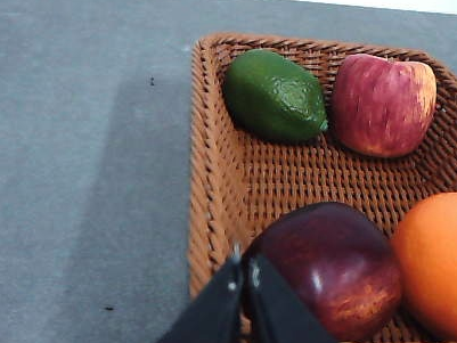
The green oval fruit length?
About 7.9cm, I think.
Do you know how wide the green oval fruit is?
Probably around 5.6cm.
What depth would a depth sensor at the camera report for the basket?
Roughly 33.5cm.
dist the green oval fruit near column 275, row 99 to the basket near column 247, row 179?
My estimate is 5.8cm.
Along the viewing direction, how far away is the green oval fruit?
34.8cm.
